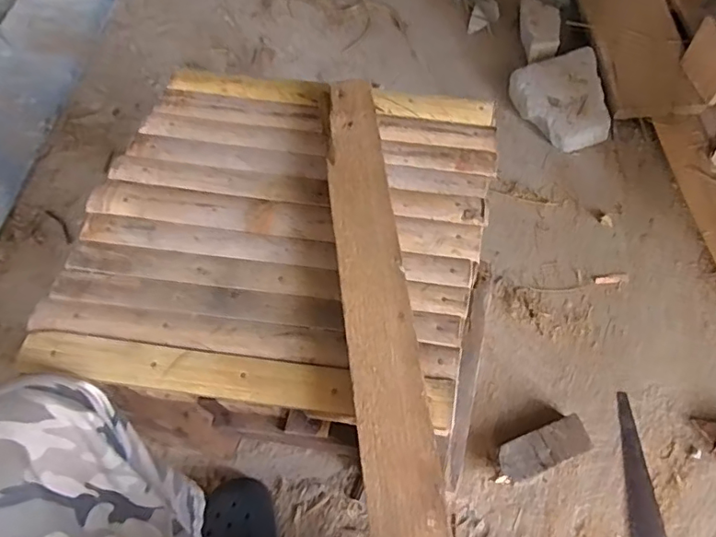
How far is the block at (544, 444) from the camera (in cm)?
80.5
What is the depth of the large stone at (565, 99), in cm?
111.0
